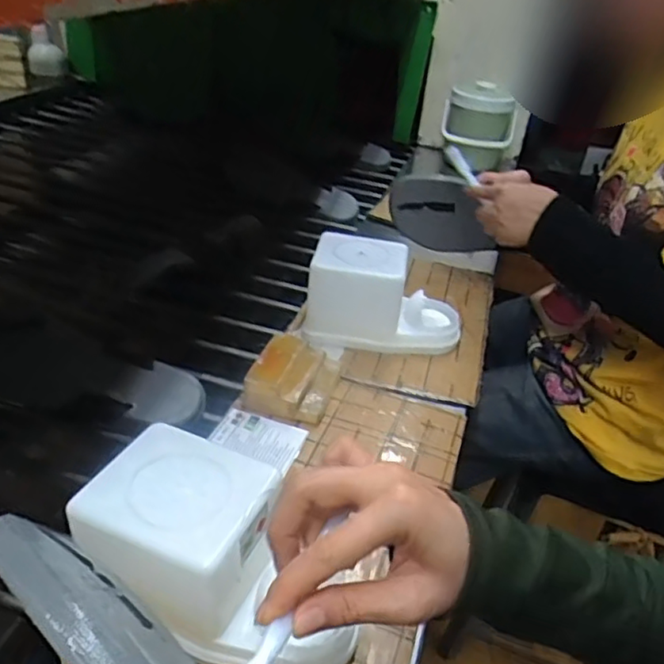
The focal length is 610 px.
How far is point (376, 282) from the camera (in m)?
0.704
